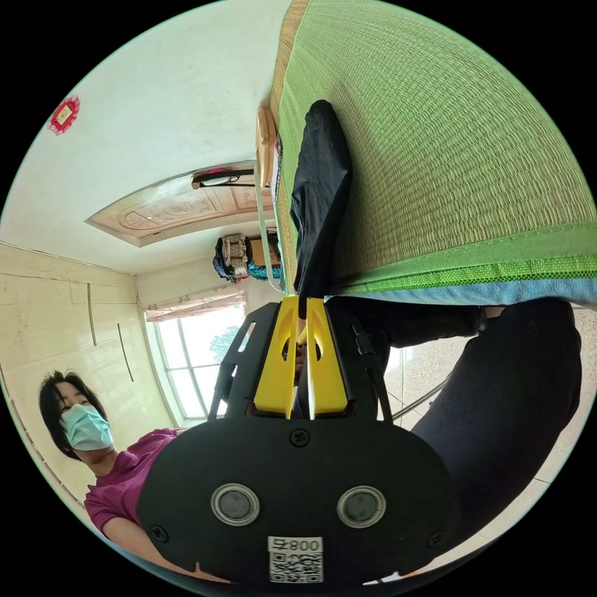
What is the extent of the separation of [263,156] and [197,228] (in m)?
1.713

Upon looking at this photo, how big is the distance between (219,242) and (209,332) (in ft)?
6.101

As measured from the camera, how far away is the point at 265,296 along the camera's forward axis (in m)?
3.144

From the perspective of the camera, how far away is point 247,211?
1947 mm

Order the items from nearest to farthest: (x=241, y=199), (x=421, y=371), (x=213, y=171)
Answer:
(x=421, y=371) → (x=213, y=171) → (x=241, y=199)

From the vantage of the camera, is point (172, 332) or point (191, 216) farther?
point (172, 332)

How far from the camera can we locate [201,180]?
102.4 cm

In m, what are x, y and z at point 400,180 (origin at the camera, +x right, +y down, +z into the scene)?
(0.101, -0.123, 0.133)

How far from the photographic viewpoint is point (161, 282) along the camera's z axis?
269.8 centimetres

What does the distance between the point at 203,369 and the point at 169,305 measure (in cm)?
154.2

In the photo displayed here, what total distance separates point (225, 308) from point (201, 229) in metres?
1.514

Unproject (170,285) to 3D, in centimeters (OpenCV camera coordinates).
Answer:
(-248.5, -31.4, 274.1)

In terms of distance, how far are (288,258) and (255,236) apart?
1968 millimetres

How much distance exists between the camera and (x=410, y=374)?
89.8 cm

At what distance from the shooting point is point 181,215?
1560 mm

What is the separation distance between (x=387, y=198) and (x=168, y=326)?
4.158 m

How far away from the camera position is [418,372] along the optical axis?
0.824 m

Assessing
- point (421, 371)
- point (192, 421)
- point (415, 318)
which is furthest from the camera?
point (192, 421)

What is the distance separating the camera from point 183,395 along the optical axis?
3248 mm

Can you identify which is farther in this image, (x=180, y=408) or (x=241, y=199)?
(x=180, y=408)

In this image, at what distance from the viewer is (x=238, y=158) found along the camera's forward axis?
97.0 cm

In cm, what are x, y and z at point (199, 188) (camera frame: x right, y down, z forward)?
(-90.6, -102.2, 120.1)

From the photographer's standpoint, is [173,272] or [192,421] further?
[192,421]
